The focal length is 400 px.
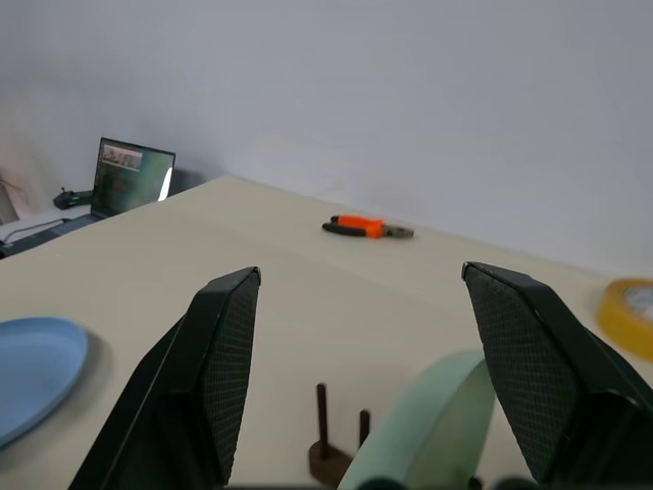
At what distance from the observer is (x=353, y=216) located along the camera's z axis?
70.3 cm

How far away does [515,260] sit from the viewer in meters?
0.583

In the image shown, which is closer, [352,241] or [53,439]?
[53,439]

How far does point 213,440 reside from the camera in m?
0.066

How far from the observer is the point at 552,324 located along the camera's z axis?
69 mm

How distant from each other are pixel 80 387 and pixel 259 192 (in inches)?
20.72

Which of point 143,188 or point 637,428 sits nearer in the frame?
point 637,428

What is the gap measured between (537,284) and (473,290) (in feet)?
0.079

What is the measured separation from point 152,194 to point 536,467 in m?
1.063

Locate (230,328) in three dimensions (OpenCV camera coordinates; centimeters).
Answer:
(-1.7, 1.6, 7.6)

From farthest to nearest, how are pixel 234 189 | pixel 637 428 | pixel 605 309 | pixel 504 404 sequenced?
1. pixel 234 189
2. pixel 605 309
3. pixel 504 404
4. pixel 637 428

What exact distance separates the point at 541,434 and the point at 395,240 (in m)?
0.596

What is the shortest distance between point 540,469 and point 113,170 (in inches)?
47.74

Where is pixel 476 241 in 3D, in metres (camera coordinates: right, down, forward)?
(0.249, -0.006, 0.644)

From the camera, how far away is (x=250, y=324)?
0.094 metres

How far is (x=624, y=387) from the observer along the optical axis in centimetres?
6.0

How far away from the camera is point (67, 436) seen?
354 mm

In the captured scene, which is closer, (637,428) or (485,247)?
(637,428)

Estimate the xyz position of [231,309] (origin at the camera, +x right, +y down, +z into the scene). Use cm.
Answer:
(-1.7, 1.2, 7.7)

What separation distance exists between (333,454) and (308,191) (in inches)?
22.87

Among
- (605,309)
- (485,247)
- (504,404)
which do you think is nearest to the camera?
(504,404)

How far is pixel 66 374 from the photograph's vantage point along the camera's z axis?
41.1 centimetres

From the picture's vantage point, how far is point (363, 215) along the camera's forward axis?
74.9 centimetres
